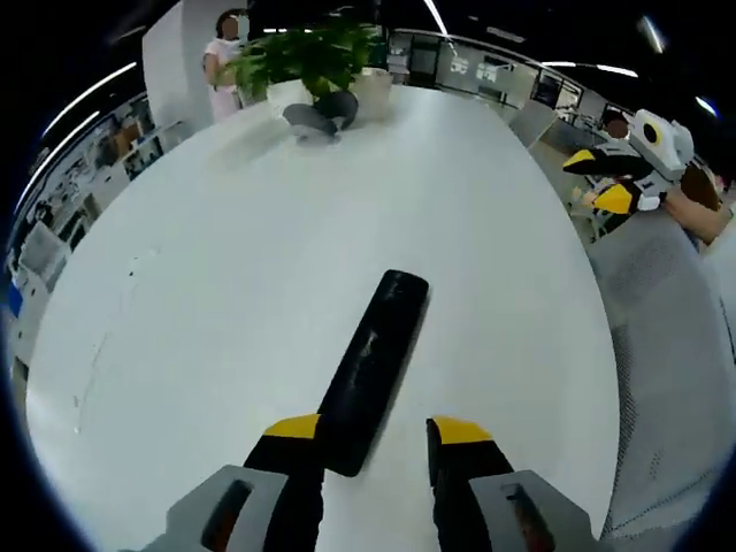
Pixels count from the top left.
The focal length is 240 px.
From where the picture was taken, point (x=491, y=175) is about 347 mm away.
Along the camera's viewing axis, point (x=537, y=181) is 367 mm out.
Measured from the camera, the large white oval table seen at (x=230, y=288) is 196 mm away.
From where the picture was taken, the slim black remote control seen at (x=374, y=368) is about 153 mm away.
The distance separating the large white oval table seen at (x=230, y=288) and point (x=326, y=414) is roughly 146 mm.
